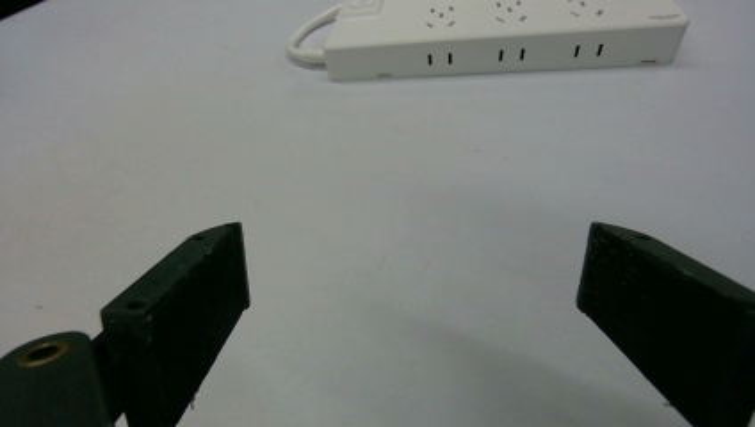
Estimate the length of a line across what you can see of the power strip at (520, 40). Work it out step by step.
Actual size ≈ 21.1 cm
Opposite edges: (326, 40), (681, 40)
Size in pixels = 681 − 326 = 355 px
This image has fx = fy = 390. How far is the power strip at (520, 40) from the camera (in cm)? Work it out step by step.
Depth = focal length × actual size ÷ size in pixels = 390 × 21.1 ÷ 355 = 23.2 cm
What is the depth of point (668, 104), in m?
0.205
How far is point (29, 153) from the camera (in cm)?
26.4
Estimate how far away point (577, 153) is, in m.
0.190
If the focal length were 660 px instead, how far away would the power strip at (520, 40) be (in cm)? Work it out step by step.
Depth = focal length × actual size ÷ size in pixels = 660 × 21.1 ÷ 355 = 39.2 cm
